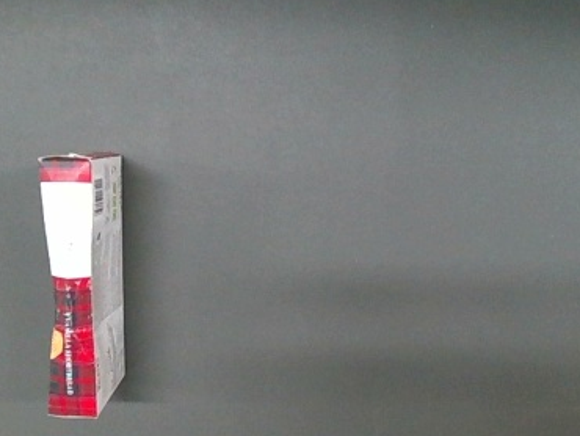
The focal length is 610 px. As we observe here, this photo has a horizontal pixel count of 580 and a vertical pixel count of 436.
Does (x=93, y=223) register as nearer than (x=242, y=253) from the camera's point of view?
Yes

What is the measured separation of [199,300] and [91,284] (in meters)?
0.12

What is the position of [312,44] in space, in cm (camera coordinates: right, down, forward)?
(1.8, -14.1, 51.4)

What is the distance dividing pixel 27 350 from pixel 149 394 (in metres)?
0.12

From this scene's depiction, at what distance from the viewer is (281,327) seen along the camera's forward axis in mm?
543

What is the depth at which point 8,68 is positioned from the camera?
1.653ft

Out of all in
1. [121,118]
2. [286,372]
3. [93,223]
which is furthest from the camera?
[286,372]

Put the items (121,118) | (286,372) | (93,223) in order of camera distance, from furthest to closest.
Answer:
(286,372) → (121,118) → (93,223)

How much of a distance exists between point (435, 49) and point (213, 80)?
0.605 feet

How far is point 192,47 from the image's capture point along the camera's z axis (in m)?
0.51

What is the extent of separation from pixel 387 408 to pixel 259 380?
4.84 inches

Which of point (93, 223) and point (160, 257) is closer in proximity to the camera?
point (93, 223)

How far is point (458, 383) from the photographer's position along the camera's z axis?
55.6cm

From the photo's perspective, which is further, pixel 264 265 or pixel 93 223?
pixel 264 265

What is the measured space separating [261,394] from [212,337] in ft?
0.23

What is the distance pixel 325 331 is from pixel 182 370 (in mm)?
135

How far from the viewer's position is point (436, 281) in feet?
1.78

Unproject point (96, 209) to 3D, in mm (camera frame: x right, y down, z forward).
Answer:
(-142, -6, 442)

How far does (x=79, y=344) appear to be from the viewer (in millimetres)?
441

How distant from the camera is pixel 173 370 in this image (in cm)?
54.4

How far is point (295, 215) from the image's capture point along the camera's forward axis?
532mm

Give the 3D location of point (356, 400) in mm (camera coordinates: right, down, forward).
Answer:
(61, 170, 554)

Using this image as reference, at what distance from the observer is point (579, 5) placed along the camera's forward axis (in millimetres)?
521
